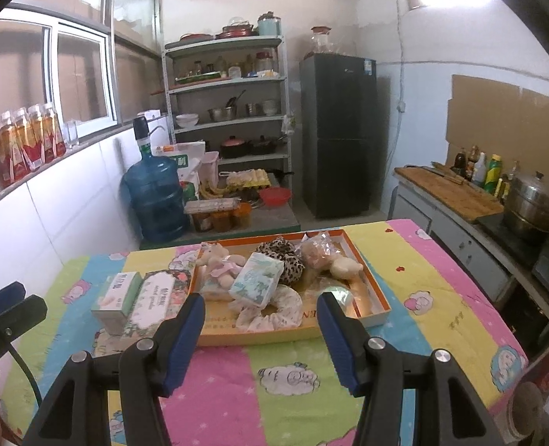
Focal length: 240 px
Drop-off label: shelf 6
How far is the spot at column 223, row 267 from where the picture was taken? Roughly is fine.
35 centimeters
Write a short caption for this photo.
A robot gripper hovers over a tray of assorted items on a colorful sheet.
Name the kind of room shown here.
A kitchen
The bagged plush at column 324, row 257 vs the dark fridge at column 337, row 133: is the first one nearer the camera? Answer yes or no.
yes
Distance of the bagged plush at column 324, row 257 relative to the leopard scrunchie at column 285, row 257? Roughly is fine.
6 centimeters
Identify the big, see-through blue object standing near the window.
It is a large blue water jug.
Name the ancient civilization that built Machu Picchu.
The Inca
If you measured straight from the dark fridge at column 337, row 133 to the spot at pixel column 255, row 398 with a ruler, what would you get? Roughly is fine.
195 centimeters
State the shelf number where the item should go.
Shelf 6
